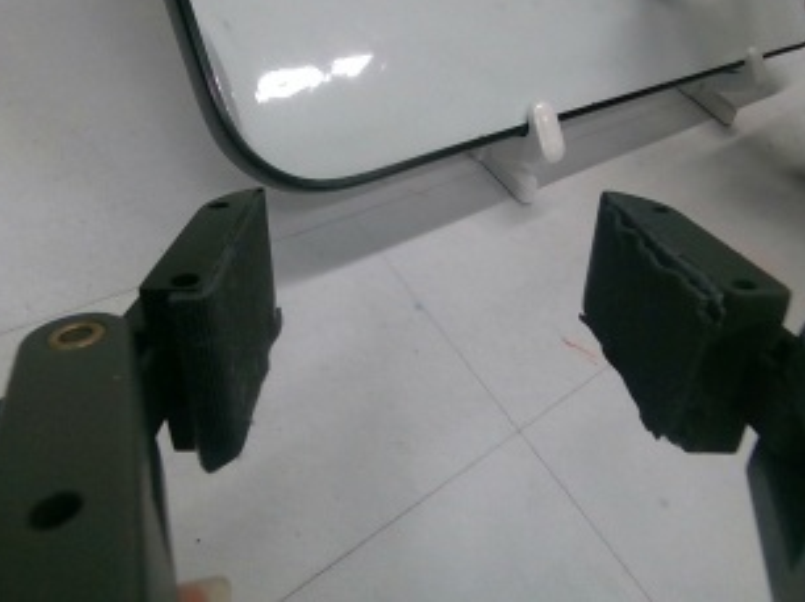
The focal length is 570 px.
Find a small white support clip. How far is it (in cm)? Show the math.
Position in the image: (511, 159)
Edges: (499, 181), (559, 121)
Apparent span = √((559 - 499)² + (181 - 121)²) = 85 px
Actual span ≈ 3.3 cm
Depth = focal length × actual span / apparent span = 570 × 3.3 / 85 = 22.1 cm
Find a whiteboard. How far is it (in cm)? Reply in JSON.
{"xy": [372, 69], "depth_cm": 17.3}
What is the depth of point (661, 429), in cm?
9.1
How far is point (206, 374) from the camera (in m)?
0.081
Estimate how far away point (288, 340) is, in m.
0.167
